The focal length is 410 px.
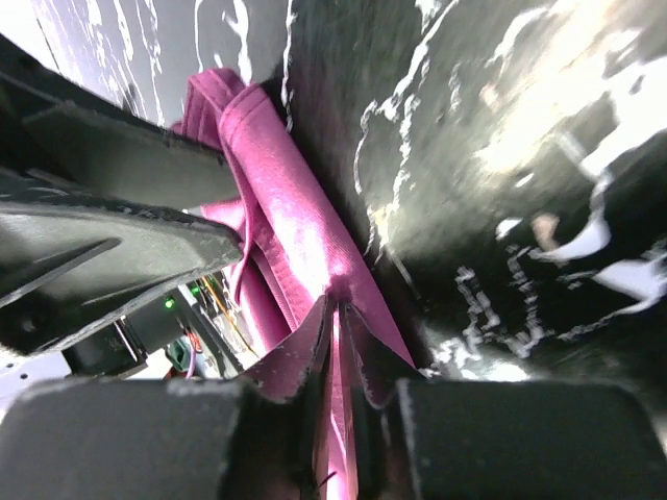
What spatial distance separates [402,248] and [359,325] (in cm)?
2.5

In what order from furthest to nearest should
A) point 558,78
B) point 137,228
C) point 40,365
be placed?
1. point 40,365
2. point 137,228
3. point 558,78

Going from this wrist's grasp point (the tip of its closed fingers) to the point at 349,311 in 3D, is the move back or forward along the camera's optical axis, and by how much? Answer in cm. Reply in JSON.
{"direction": "back", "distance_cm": 2.3}

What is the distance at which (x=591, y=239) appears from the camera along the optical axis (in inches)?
2.85

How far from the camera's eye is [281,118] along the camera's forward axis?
135 millimetres

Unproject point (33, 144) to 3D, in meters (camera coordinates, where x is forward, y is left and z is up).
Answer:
(0.138, 0.104, 0.038)

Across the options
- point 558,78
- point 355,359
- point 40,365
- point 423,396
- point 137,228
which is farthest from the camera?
point 40,365

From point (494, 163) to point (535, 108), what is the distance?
0.013 metres

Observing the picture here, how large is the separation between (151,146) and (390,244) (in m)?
0.090

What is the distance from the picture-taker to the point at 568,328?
85mm

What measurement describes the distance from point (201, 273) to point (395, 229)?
0.212 feet

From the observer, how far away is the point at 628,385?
0.263 feet

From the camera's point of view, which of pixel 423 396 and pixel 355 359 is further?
pixel 355 359

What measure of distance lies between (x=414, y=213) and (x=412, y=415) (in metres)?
0.079

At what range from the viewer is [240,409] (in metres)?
0.033

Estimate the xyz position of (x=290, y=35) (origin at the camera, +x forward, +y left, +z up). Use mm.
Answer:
(112, 13, 61)

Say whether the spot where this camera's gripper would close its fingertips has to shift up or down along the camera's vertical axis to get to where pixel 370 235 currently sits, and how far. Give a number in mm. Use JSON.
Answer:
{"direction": "up", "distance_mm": 25}

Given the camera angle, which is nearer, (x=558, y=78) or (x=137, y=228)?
(x=558, y=78)

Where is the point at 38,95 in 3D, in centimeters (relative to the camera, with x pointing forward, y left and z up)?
(12.8, 9.5, 5.1)

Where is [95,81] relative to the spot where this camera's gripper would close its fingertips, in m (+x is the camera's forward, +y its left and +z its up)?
(0.193, 0.203, 0.166)

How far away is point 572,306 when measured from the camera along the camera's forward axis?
3.22 inches

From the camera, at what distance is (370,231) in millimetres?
126

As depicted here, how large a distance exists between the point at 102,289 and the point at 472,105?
12.5 cm

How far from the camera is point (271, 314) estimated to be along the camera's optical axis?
0.576 ft

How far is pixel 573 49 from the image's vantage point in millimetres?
61

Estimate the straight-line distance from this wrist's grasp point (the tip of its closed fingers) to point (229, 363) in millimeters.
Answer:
353

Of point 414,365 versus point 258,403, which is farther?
point 414,365
